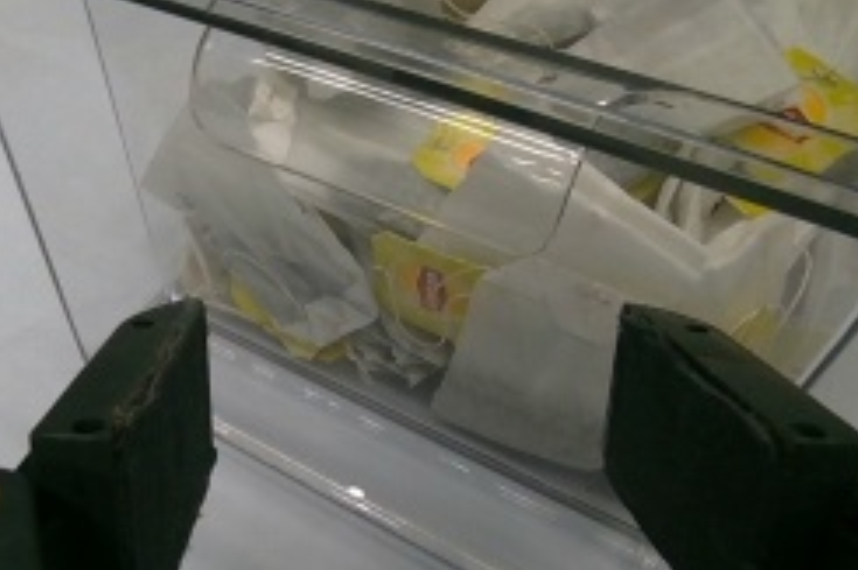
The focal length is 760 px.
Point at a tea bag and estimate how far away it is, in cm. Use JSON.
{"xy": [523, 393], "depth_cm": 15.7}
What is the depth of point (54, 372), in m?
0.201
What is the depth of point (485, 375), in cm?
15.9
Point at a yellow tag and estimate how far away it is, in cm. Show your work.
Position in the image: (425, 281)
Endpoints: (376, 268), (467, 304)
Apparent size = √((467 − 376)² + (304 − 268)²) = 98 px
Physical size ≈ 1.9 cm
Depth = focal length × physical size / apparent size = 760 × 1.9 / 98 = 14.7 cm
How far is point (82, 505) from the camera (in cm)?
6.8
